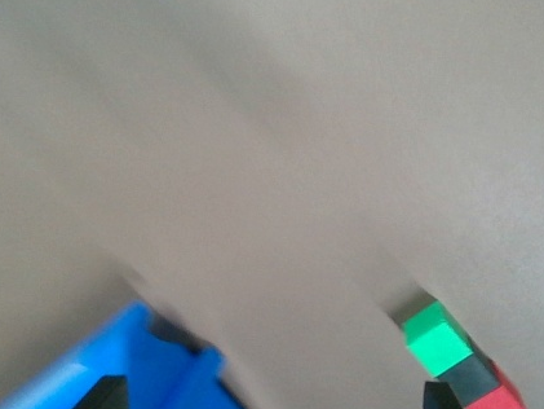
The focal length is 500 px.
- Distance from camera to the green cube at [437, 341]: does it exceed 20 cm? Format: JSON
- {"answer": true}
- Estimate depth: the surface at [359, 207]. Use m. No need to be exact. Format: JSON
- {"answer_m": 0.36}
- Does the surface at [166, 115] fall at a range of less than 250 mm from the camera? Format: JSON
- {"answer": false}
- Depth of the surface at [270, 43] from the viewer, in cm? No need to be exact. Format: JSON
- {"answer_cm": 35}
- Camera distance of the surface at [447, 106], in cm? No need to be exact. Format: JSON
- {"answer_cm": 33}
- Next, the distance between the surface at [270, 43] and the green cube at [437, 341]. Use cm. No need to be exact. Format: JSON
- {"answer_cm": 23}
